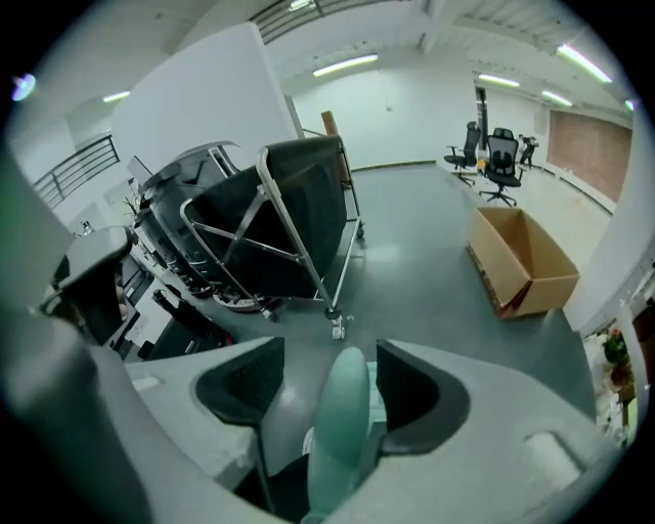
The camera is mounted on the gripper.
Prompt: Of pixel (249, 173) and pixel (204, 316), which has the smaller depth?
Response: pixel (249, 173)

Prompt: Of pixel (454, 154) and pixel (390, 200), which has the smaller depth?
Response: pixel (390, 200)

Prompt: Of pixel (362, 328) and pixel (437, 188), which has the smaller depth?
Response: pixel (362, 328)

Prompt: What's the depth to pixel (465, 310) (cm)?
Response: 63.7

